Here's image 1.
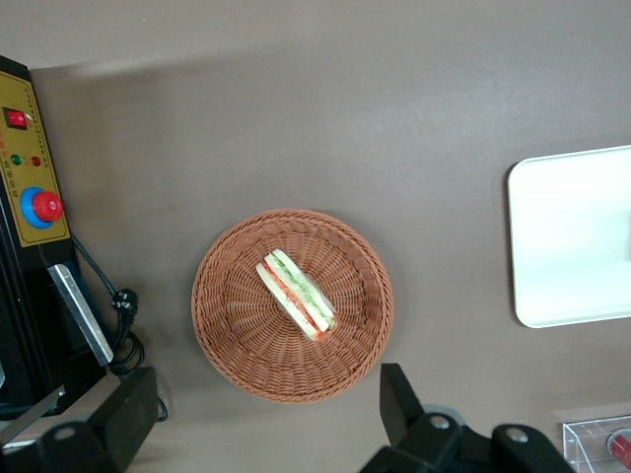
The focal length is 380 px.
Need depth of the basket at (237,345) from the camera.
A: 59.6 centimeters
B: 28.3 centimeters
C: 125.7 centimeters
A
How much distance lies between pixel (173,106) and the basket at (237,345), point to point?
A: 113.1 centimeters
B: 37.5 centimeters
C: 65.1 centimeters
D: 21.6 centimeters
B
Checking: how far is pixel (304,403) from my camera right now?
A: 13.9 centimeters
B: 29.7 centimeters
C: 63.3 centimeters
C
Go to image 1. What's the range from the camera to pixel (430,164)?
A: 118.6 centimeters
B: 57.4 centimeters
B
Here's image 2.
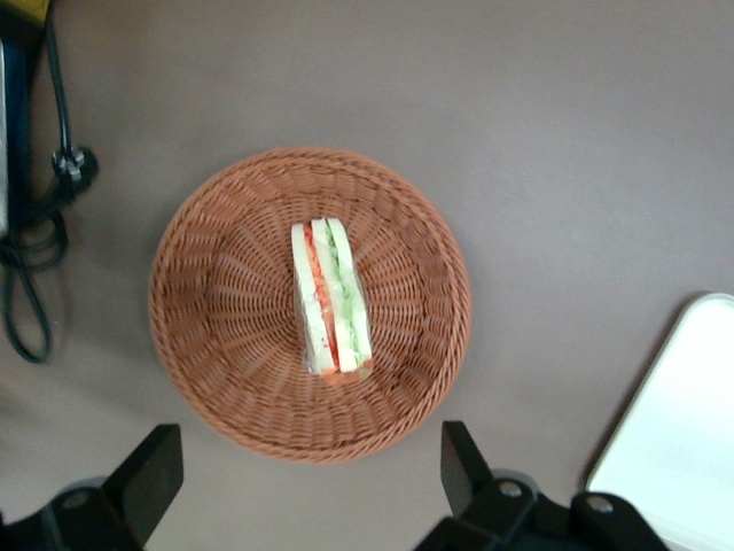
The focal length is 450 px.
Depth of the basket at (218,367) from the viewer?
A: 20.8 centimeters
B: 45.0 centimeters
B
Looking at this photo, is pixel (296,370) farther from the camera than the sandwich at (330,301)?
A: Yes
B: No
A
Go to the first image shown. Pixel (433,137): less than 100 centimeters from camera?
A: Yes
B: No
A
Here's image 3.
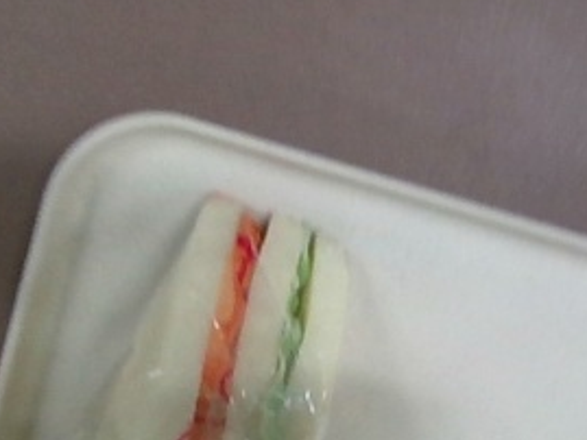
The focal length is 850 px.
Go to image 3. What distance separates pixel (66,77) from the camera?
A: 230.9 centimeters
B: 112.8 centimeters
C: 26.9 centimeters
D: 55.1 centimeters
C
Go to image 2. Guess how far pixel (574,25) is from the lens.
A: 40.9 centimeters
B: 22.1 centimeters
A
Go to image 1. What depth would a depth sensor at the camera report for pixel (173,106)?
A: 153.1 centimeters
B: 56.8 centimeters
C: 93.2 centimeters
B
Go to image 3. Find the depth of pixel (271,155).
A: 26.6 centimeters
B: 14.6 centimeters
A
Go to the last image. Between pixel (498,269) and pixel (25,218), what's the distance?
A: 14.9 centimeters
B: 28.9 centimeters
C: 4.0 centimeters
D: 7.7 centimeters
A
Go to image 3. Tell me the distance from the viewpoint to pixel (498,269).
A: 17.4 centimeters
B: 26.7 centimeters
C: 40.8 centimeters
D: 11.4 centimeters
B
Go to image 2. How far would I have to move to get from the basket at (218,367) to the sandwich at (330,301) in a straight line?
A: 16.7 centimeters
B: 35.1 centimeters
A
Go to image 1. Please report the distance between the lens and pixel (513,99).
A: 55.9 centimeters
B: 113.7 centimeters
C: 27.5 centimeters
A
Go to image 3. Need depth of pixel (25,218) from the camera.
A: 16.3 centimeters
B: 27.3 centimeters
B
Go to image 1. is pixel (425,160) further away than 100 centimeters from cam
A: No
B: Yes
A
